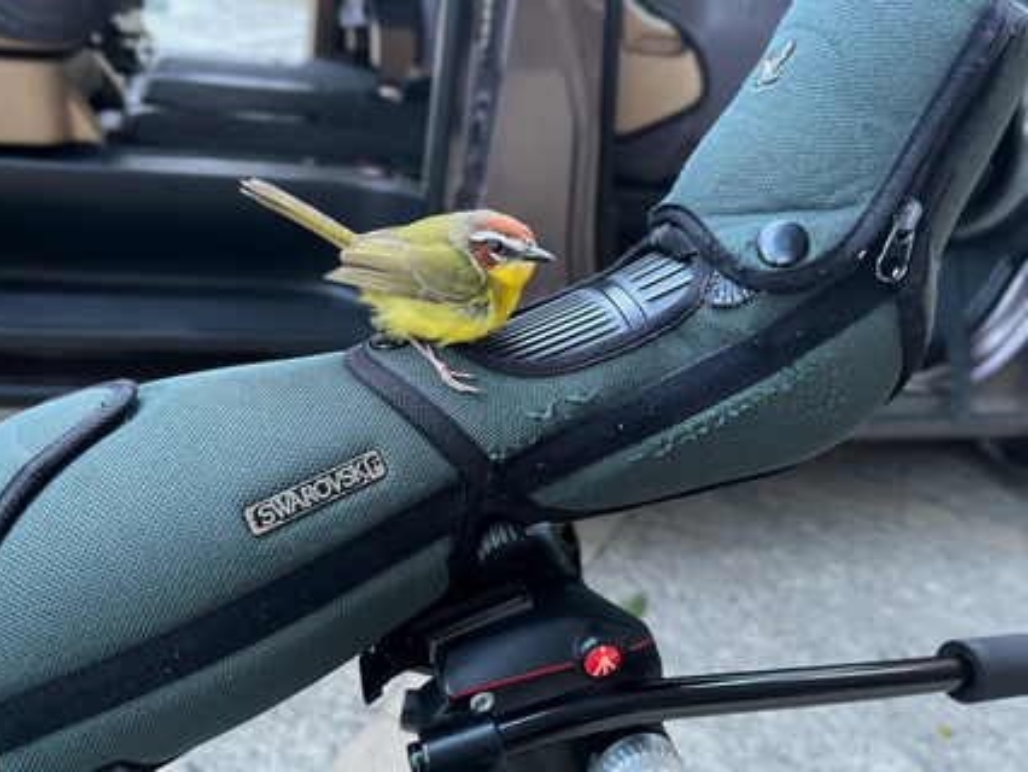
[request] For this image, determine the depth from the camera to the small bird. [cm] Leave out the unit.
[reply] 45.8
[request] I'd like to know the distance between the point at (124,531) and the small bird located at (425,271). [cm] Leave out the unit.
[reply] 15.0
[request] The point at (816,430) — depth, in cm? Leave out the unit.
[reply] 44.7
